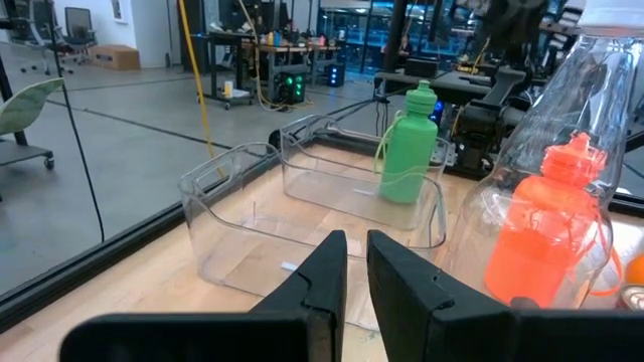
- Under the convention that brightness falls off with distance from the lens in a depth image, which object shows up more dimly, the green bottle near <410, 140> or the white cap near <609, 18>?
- the green bottle
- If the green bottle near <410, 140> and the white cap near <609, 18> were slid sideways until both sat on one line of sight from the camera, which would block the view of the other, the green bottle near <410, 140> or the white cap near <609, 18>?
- the white cap
